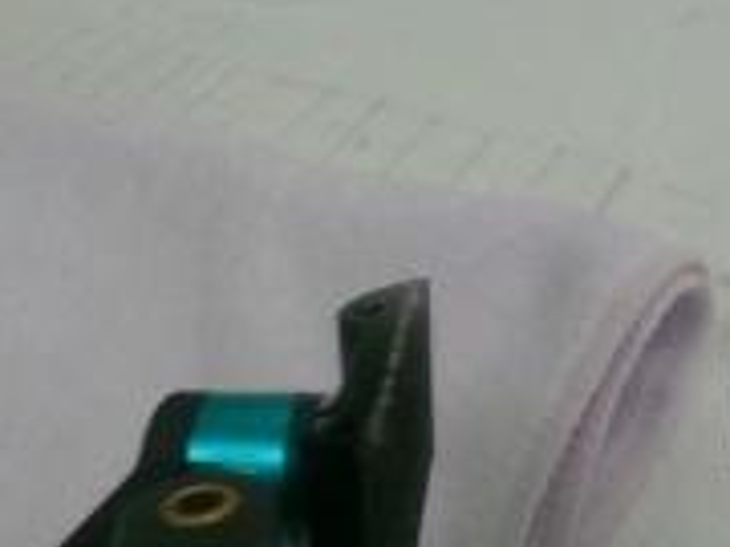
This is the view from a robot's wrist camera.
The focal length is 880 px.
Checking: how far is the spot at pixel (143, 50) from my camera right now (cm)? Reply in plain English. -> It's roughly 31.4 cm from the lens.
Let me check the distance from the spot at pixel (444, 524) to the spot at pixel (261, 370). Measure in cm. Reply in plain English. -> About 6.2 cm apart.
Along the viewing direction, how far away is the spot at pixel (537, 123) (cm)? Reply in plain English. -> The depth is 23.0 cm.
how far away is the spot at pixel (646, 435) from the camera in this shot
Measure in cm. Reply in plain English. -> That's 15.7 cm.
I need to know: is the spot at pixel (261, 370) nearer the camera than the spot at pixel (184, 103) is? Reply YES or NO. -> YES.
